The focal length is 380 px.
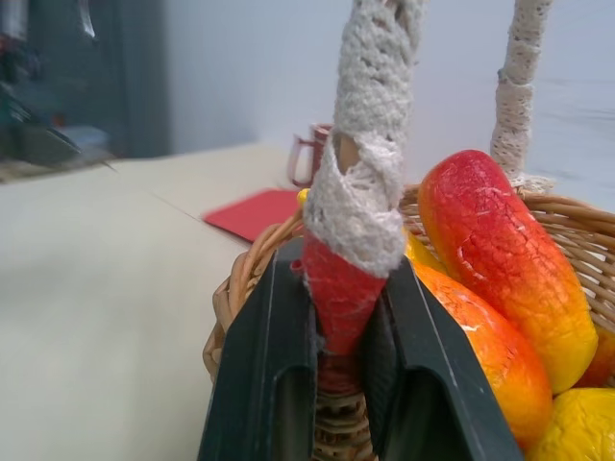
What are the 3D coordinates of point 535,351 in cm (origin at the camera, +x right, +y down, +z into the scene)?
(8.3, 4.3, 13.2)

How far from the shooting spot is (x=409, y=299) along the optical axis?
0.213 feet

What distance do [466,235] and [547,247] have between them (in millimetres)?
29

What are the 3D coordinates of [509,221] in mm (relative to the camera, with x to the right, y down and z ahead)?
(84, -3, 151)

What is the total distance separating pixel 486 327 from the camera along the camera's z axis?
12.3cm

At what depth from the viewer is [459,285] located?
139 millimetres

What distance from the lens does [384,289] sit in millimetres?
67

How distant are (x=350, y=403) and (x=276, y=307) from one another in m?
0.03

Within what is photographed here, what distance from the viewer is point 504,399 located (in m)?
0.11

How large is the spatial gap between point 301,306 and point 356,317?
0.035 feet

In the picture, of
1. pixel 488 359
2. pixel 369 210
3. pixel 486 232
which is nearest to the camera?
pixel 369 210

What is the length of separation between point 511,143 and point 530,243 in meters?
0.08

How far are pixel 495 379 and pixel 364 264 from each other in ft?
0.27

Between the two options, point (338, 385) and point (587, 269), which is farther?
point (587, 269)

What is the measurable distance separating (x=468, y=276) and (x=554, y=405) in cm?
5.4

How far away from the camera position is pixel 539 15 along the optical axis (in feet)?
0.53

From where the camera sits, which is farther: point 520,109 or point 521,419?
point 520,109

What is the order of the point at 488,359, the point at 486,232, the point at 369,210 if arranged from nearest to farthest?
1. the point at 369,210
2. the point at 488,359
3. the point at 486,232

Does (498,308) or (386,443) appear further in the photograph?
(498,308)

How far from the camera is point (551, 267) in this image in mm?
140

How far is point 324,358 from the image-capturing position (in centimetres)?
6.9

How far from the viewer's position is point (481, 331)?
121 mm

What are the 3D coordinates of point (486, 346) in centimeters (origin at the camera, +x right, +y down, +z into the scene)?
(5.9, 3.7, 11.8)
